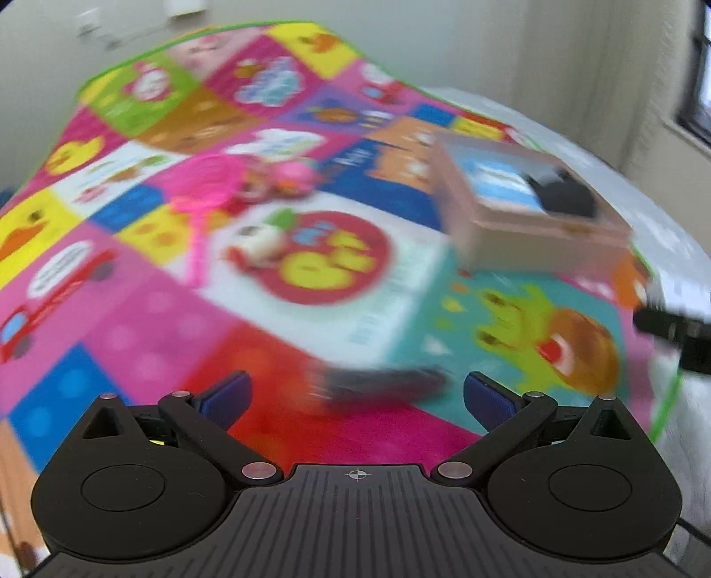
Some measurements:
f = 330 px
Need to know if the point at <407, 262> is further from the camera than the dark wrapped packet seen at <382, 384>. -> Yes.
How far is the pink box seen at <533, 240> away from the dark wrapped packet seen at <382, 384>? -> Approximately 0.190m.
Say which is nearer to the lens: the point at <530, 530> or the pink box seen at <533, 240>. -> That's the point at <530, 530>.
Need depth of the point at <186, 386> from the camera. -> Maybe 0.185m.
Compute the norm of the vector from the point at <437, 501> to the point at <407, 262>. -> I get 0.248m.
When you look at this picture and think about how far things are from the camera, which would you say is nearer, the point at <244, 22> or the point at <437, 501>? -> The point at <437, 501> is closest.
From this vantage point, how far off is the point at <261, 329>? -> Maybe 0.223m.
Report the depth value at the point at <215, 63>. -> Maybe 0.541m.
